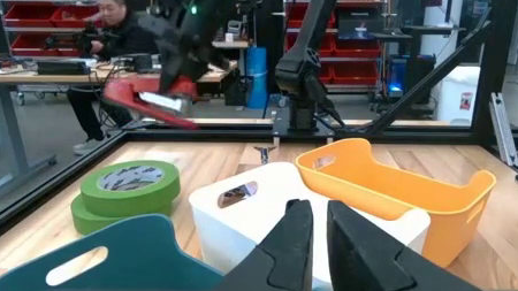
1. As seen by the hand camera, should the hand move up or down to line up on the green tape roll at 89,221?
Down.
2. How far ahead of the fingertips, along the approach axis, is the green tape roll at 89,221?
Roughly 27.7 cm.
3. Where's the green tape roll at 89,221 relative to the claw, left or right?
Left.
